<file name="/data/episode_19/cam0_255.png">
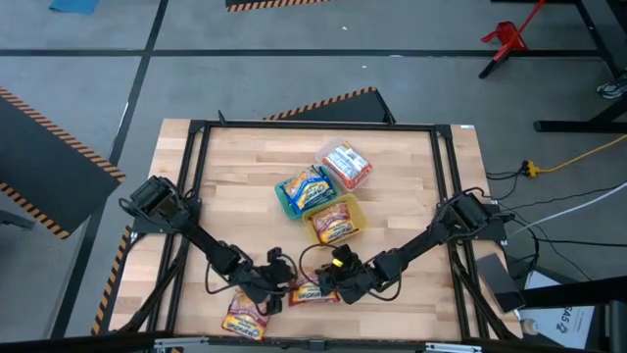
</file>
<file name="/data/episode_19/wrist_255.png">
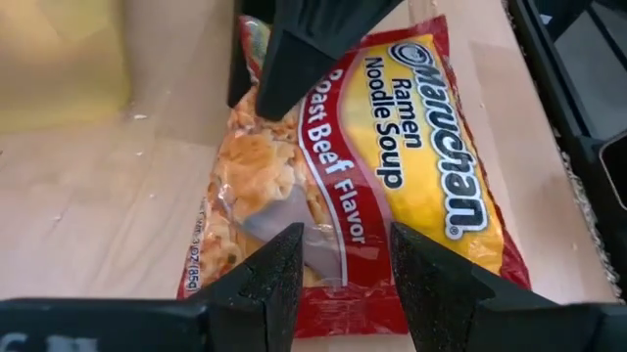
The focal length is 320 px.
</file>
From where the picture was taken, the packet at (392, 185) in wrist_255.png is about twelve centimetres away.
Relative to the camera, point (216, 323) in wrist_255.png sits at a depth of four centimetres.
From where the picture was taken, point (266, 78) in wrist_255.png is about twelve centimetres away.
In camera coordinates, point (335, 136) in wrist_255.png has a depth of thirteen centimetres.
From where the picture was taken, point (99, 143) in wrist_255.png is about fifteen centimetres away.
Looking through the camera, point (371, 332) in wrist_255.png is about twelve centimetres away.
